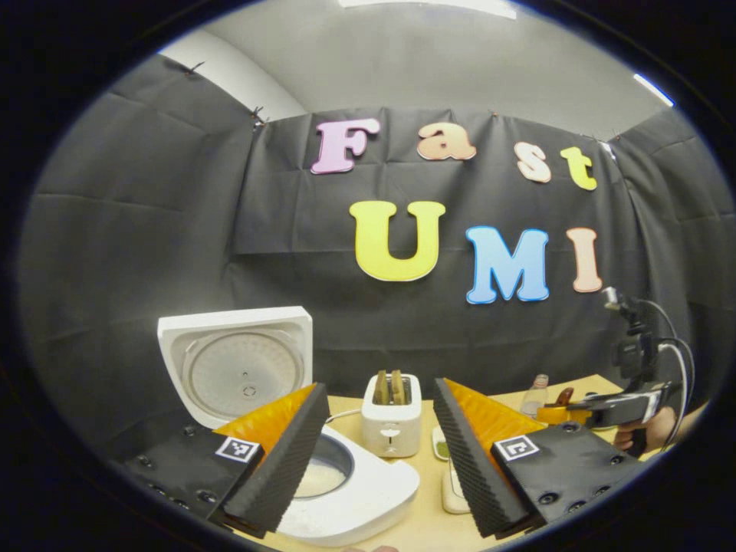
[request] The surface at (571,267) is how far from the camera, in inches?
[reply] 29.4 in
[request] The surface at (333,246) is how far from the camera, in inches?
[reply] 34.8 in
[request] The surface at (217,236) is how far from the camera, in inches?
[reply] 32.6 in
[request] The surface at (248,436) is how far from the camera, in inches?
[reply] 2.9 in
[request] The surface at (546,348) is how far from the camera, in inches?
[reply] 29.7 in
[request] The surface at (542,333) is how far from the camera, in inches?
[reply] 30.0 in
